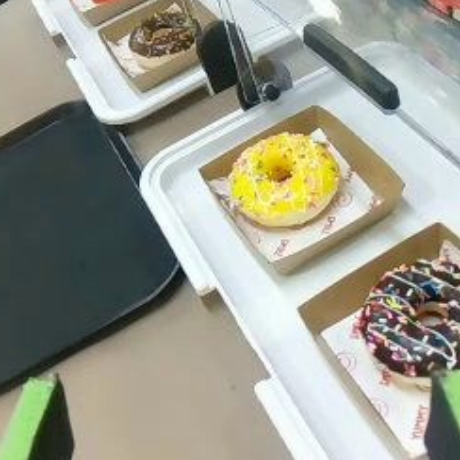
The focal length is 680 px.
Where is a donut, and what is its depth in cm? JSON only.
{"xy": [285, 180], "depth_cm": 58.6}
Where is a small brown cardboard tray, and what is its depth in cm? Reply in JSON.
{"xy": [385, 185], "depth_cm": 54.5}
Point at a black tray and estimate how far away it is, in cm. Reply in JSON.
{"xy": [38, 246], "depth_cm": 65.3}
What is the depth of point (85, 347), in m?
0.548
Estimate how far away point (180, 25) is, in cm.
81.2
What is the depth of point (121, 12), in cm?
92.3
